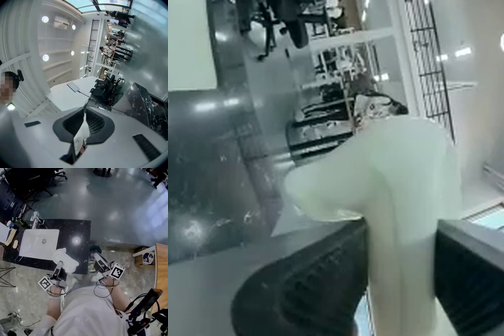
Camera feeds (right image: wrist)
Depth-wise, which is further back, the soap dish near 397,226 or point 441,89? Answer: It would be point 441,89.
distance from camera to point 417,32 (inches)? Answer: Close to 214.4 in.
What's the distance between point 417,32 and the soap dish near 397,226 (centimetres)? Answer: About 690.7 cm, straight-line.
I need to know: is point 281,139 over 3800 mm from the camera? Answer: no
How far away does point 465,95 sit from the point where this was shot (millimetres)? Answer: Maybe 5828 mm.
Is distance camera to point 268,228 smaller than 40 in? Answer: yes
